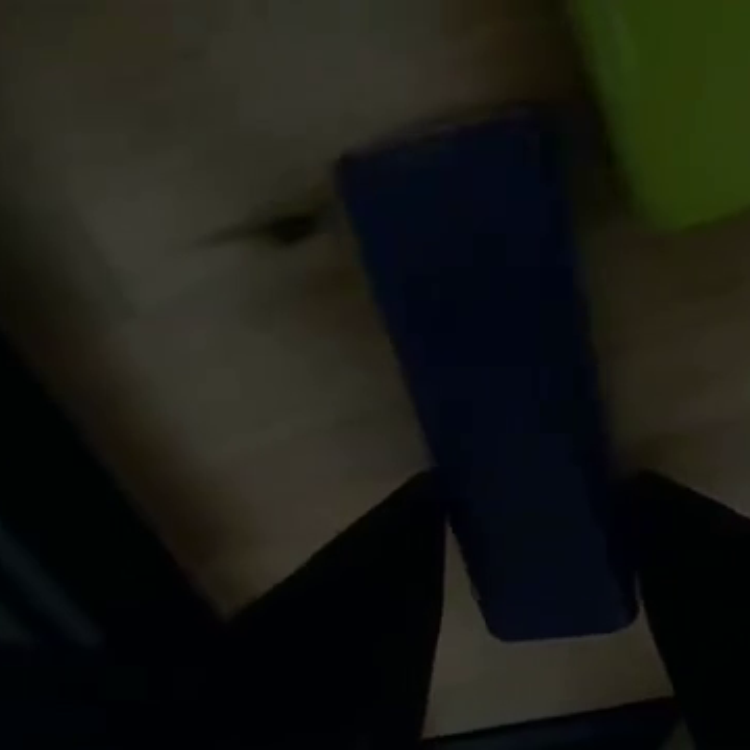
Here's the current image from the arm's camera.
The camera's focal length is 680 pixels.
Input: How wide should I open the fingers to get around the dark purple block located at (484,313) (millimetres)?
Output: 24 millimetres
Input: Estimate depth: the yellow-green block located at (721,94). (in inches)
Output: 2.5 inches
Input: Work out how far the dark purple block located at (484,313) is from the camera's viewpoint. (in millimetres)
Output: 81 millimetres
